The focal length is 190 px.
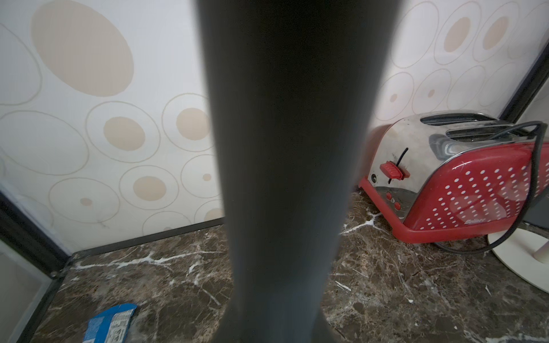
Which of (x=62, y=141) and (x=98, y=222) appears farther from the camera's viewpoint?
(x=98, y=222)

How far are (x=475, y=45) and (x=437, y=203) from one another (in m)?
0.379

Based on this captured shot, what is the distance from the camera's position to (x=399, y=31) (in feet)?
1.204

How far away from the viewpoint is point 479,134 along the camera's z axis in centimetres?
32.1

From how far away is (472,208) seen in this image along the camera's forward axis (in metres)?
0.336

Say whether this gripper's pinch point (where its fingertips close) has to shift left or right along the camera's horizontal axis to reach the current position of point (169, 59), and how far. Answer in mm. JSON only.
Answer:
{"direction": "left", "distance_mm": 154}

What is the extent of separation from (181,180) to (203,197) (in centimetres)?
6.3

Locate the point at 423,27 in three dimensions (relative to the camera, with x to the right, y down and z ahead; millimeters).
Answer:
(299, -266, 377)

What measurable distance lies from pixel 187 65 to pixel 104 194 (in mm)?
283

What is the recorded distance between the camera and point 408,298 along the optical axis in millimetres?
310

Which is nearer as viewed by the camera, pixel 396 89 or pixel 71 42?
pixel 71 42

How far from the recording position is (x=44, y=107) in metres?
0.275

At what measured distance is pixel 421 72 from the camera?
43.2cm

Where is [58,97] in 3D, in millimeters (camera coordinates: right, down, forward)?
(-306, -98, 274)

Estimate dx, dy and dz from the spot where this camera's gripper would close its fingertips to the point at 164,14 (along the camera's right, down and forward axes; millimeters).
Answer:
(-146, -251, 166)

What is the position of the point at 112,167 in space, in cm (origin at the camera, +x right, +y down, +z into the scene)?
(-28.9, -0.6, 34.7)

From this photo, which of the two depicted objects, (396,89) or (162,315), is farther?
(396,89)

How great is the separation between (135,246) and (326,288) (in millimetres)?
383

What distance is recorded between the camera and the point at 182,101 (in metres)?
0.325

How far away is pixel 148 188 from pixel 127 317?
0.202 metres

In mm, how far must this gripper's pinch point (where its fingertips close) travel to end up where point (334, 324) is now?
267

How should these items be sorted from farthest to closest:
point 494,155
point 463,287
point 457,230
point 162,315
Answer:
point 457,230 → point 463,287 → point 494,155 → point 162,315

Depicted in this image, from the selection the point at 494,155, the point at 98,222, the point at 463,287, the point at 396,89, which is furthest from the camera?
the point at 396,89

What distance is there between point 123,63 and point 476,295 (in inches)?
25.24

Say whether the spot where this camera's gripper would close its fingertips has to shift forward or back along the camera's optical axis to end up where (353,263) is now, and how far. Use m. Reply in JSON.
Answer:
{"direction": "forward", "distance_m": 0.263}

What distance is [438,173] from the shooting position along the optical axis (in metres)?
0.304

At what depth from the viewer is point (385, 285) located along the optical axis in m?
0.325
